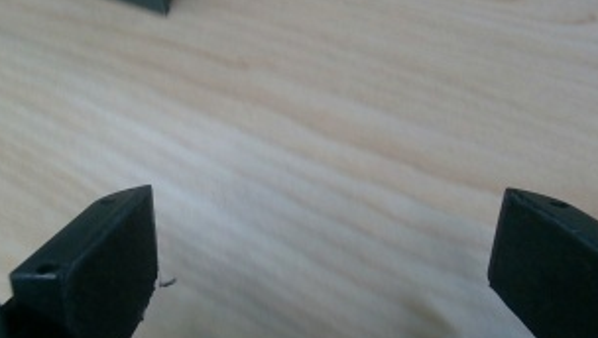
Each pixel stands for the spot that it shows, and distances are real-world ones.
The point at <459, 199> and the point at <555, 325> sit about 6.5 centimetres from each other.
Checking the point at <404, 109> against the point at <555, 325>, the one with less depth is the point at <555, 325>.
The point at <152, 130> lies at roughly 14.9 centimetres from the camera.
